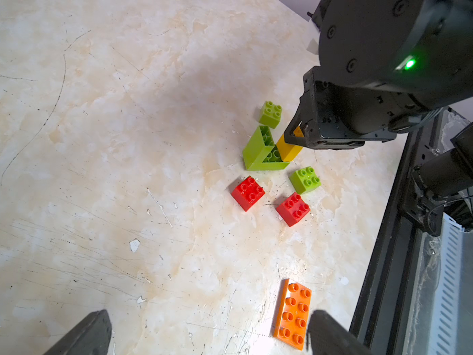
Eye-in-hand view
### Left or right of the gripper: the narrow lime-green brick at <305, 182>?
right

### My fingers vs the yellow brick at <289, 150>: how far apart, left to right in cm?
right 11.6 cm

### Give me the range from the camera to the narrow lime-green brick at <305, 182>. Use cm.
33.1 cm

### Forward gap along the gripper's axis between gripper tips and the yellow brick at <289, 150> in cm?
24.2 cm

